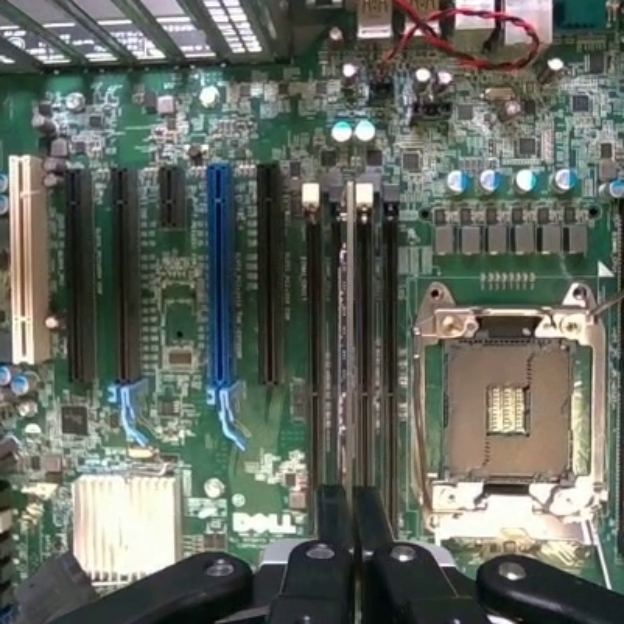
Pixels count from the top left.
Question: width of the open processor socket? Answer in a sentence.
Answer: Side to side, the width of the open processor socket is about 7.8 cm.

Question: At what distance from the camera does the open processor socket appear? Answer in a sentence.
Answer: The distance from the camera to the open processor socket comes out to 24.8 cm.

